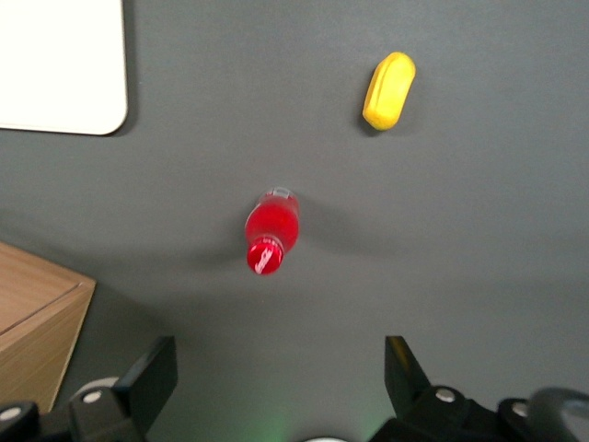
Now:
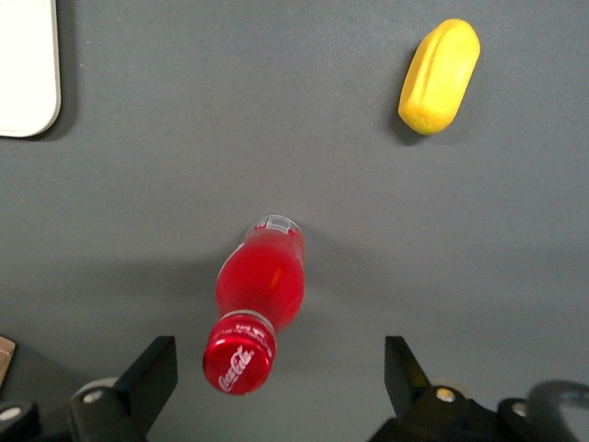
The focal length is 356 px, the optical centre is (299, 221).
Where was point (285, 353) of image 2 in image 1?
[286, 285]
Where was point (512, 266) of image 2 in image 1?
[445, 221]
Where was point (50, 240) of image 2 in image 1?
[119, 207]
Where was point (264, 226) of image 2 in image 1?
[272, 194]
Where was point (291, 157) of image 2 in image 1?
[289, 146]
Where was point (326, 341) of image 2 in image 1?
[315, 276]
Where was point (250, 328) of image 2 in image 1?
[270, 240]
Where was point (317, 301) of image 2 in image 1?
[309, 247]
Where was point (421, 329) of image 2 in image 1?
[382, 266]
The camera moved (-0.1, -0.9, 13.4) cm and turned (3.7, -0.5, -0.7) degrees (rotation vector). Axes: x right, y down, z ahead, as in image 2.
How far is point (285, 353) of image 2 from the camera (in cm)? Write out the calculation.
Same point in image 1: (286, 285)
Lens distortion: small
With the camera's turn undone = (286, 285) rotated by (-3.7, 0.5, 0.7) degrees = (288, 309)
Parallax in y = 309 - 353 = -44 px
Pixels from centre = 309 - 221 = 88 px
Depth = (focal length · move down - pixels from centre · move ahead) / parallax = (356 · (-0.9) - 88 · 13.4) / (-44) = (-320.4 - 1179.2) / (-44) = -1499.6 / (-44) = 34.1 cm
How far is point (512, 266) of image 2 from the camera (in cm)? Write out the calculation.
Same point in image 1: (445, 221)
Lens distortion: small
With the camera's turn undone = (445, 221) rotated by (-3.7, 0.5, 0.7) degrees = (449, 246)
Parallax in x = 449 - 512 = -63 px
Pixels from centre = 449 - 299 = 150 px
Depth = (focal length · move right - pixels from centre · move ahead) / parallax = (356 · (-0.1) - 150 · 13.4) / (-63) = (-35.6 - 2010) / (-63) = -2045.6 / (-63) = 32.5 cm
